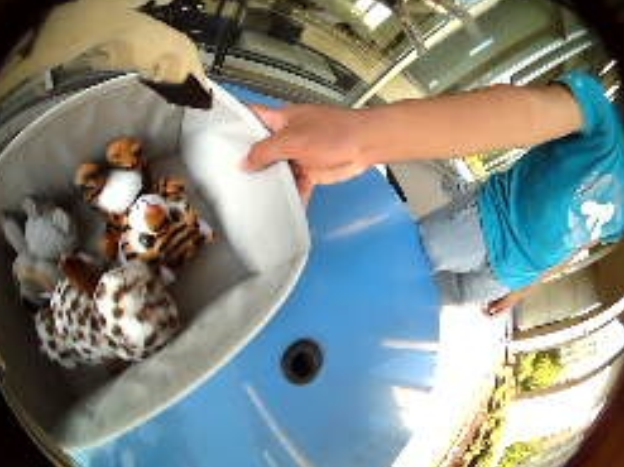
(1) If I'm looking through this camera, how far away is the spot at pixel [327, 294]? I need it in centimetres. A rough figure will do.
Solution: 32 centimetres.
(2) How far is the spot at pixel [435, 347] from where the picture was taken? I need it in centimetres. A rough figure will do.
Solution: 49 centimetres.
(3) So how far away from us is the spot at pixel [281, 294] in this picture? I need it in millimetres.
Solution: 114 millimetres.
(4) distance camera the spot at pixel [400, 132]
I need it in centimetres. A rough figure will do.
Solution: 13 centimetres.
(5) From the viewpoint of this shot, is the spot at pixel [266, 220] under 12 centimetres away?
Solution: No.
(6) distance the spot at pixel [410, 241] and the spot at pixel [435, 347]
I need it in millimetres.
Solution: 360 millimetres.
